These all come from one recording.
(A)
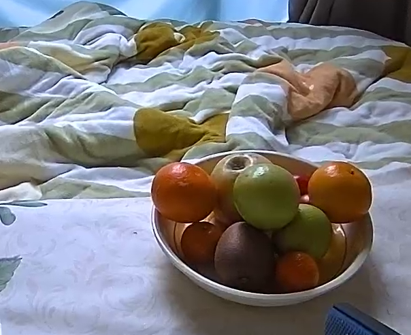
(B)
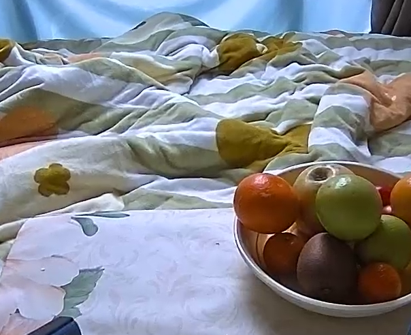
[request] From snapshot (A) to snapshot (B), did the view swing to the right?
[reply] No
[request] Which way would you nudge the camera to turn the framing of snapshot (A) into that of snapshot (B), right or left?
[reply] Left
